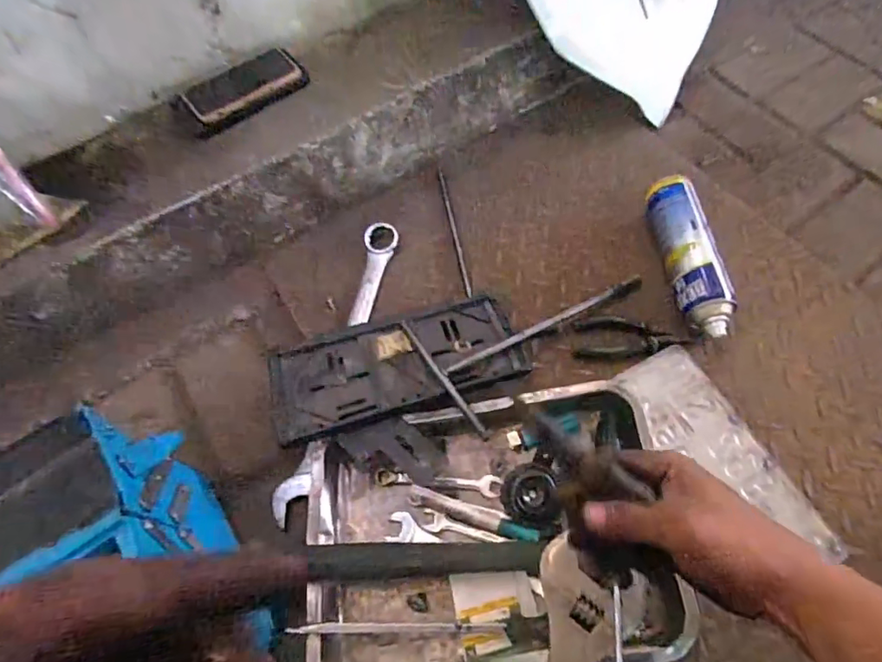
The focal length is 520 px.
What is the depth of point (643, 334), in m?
0.636
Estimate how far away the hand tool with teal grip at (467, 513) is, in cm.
54.3
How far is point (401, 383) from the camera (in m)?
0.602
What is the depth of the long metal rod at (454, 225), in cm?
73.9
